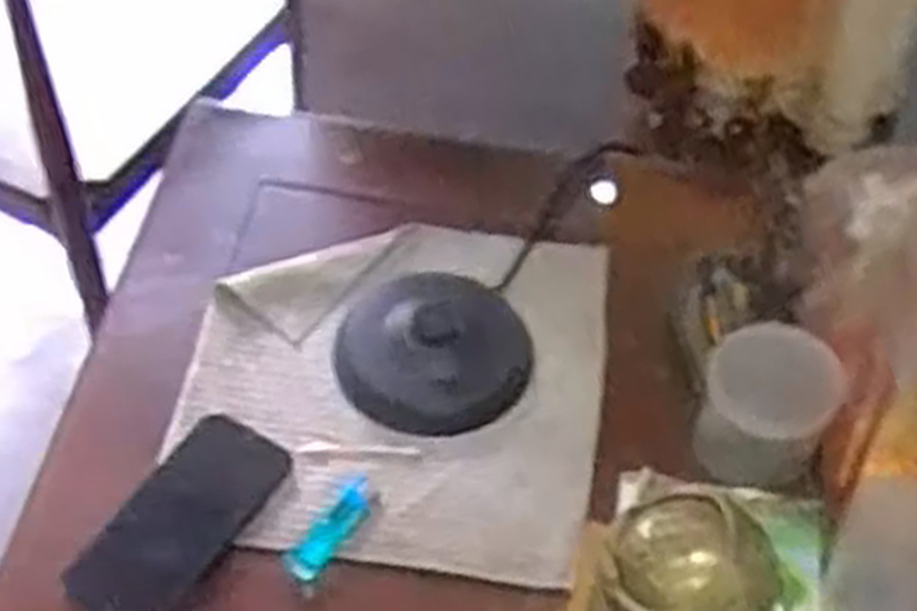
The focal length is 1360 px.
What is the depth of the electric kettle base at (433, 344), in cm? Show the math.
Opposite edges: (332, 354), (533, 354)
Actual size ~ 14.1 cm
Apparent size = 533 - 332 = 201 px
Depth = focal length * actual size / apparent size = 1360 * 14.1 / 201 = 95.4 cm
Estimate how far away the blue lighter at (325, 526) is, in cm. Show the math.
Opposite edges: (369, 482), (292, 579)
Actual size ~ 8.1 cm
Apparent size = sqrt((369 - 292)**2 + (579 - 482)**2) = 124 px
Depth = focal length * actual size / apparent size = 1360 * 8.1 / 124 = 88.8 cm
